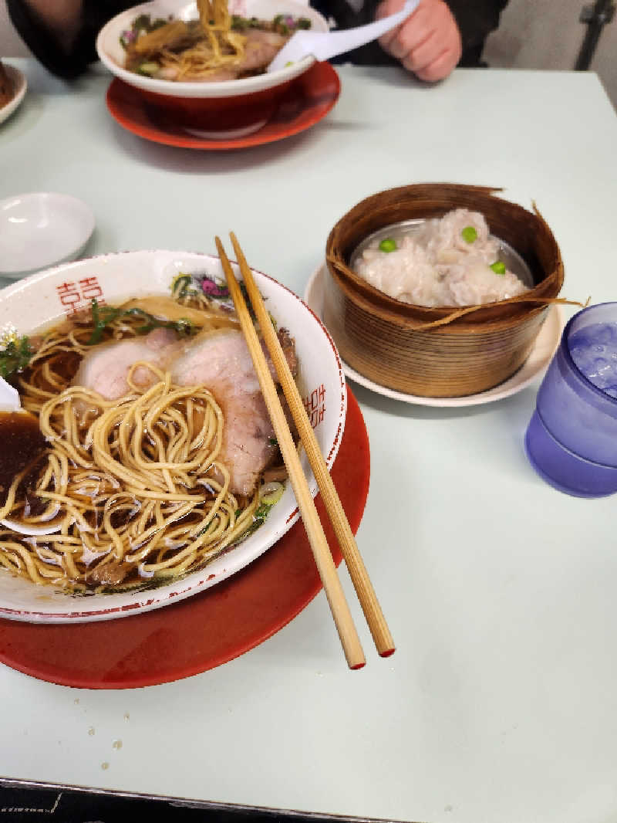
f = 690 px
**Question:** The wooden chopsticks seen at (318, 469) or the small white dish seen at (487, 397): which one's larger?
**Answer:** The wooden chopsticks

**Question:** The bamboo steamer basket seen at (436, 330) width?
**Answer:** Around 12.5cm

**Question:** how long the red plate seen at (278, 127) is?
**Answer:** Around 19.8cm

